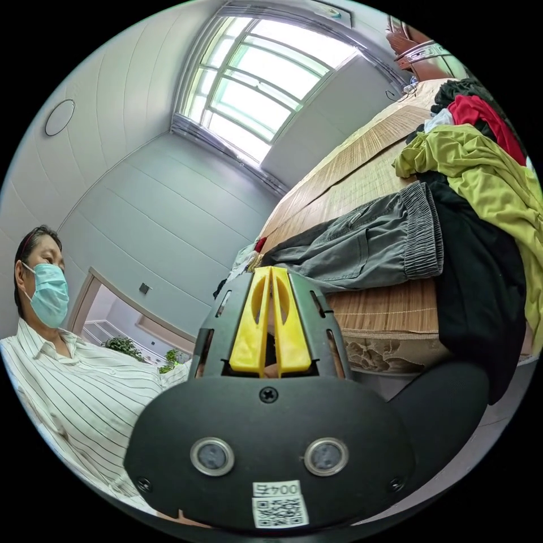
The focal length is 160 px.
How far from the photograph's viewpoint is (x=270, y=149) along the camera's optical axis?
205.8cm

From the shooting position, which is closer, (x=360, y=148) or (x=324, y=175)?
(x=360, y=148)

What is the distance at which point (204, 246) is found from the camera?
201.2 centimetres

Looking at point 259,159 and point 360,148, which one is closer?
point 360,148

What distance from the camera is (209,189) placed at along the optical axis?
2203mm

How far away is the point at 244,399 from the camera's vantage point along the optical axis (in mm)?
44

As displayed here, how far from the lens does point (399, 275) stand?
0.206 meters

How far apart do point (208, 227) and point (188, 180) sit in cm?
94.2

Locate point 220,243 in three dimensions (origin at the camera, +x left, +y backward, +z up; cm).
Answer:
(74.2, -212.9, 43.2)

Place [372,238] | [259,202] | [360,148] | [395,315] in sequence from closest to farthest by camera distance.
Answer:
[395,315], [372,238], [360,148], [259,202]

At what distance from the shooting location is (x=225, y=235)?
86.03 inches

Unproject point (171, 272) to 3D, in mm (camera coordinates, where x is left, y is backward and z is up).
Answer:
(1273, -1739, 17)

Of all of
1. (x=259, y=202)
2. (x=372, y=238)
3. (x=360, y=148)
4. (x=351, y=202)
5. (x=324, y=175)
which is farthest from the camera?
(x=259, y=202)

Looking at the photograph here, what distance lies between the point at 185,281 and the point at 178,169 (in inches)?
74.59

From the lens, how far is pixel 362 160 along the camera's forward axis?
1.925 feet

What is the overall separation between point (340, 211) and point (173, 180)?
8.550ft

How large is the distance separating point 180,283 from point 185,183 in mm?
1582

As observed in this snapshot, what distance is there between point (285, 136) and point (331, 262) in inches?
95.58

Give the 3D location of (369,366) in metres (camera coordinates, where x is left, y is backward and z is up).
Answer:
(-0.202, -0.261, -0.193)

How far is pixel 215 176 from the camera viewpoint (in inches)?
90.25

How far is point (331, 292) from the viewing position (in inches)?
13.14

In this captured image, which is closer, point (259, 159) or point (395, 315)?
point (395, 315)

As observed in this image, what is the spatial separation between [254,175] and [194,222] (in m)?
1.386
